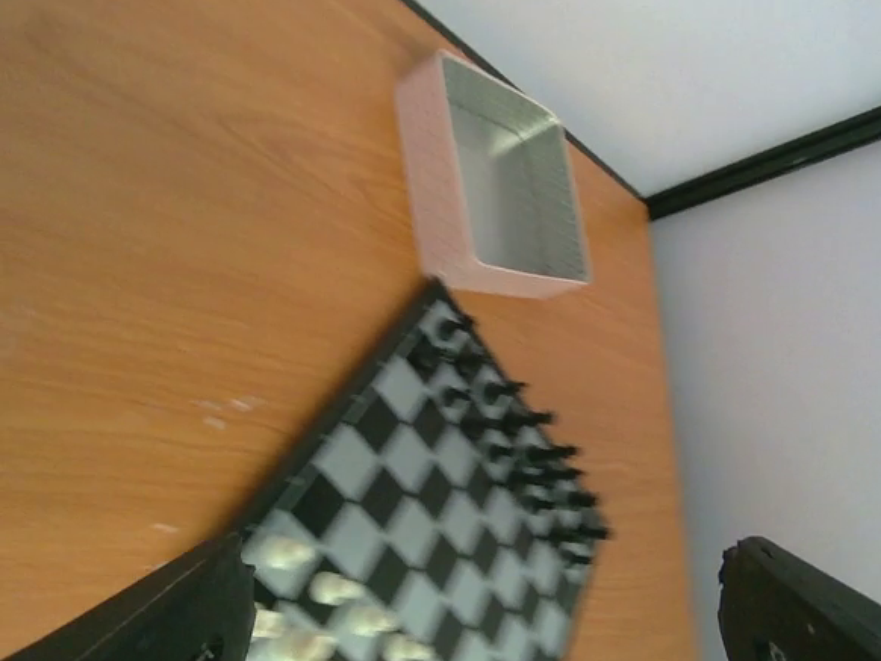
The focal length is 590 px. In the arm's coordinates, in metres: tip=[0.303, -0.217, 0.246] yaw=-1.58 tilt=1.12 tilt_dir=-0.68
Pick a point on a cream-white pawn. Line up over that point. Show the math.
Cream-white pawn: at (330, 589)
Going straight down, the gripper lands at: (30, 575)
Offset right in the picture ≈ 0.128 m
Offset up in the picture ≈ -0.006 m
Picture right, in the arm's axes = (cos(yaw), sin(yaw)) = (cos(-1.58), sin(-1.58)) = (-0.009, -1.000)
Picture up, in the arm's axes = (-sin(yaw), cos(yaw)) = (1.000, -0.009)
Move = offset right × picture right + offset up × picture up = 0.128 × (-0.009, -1.000) + (-0.006) × (1.000, -0.009) = (-0.007, -0.128) m
Goal = tip + move = (0.303, -0.217) + (-0.007, -0.128) = (0.296, -0.345) m
Distance to move = √((-0.007)² + (-0.128)²) = 0.128 m
Lined up to begin with (within 0.02 m)? 0.128 ≥ 0.02, so no
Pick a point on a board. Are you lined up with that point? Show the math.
Board: at (395, 493)
Going straight down, the gripper lands at: (30, 575)
Offset right in the picture ≈ 0.174 m
Offset up in the picture ≈ 0.049 m
Picture right, in the arm's axes = (cos(yaw), sin(yaw)) = (cos(-1.58), sin(-1.58)) = (-0.009, -1.000)
Picture up, in the arm's axes = (-sin(yaw), cos(yaw)) = (1.000, -0.009)
Move = offset right × picture right + offset up × picture up = 0.174 × (-0.009, -1.000) + 0.049 × (1.000, -0.009) = (0.047, -0.174) m
Goal = tip + move = (0.303, -0.217) + (0.047, -0.174) = (0.350, -0.391) m
Distance to move = √(0.047² + (-0.174)²) = 0.180 m
Lined up (within 0.02 m)? 0.180 ≥ 0.02, so no
